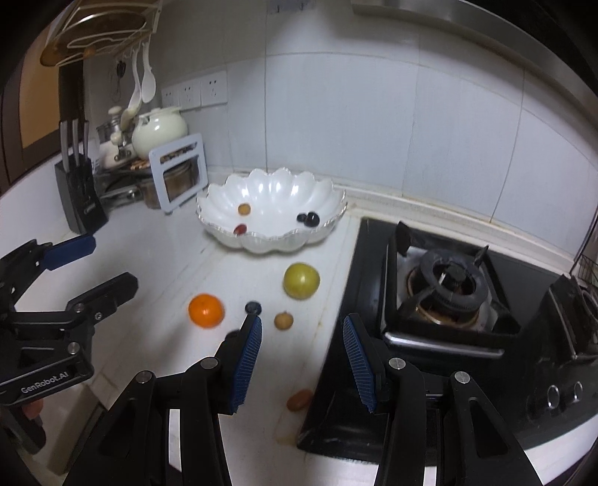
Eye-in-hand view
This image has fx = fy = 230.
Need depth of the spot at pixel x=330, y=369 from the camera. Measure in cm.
22.6 cm
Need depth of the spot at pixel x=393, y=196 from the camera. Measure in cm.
49.2 cm
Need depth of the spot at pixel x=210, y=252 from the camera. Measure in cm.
38.6 cm
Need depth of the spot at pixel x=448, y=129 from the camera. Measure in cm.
35.5 cm
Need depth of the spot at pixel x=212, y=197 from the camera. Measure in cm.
43.7 cm
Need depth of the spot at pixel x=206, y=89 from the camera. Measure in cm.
44.6 cm
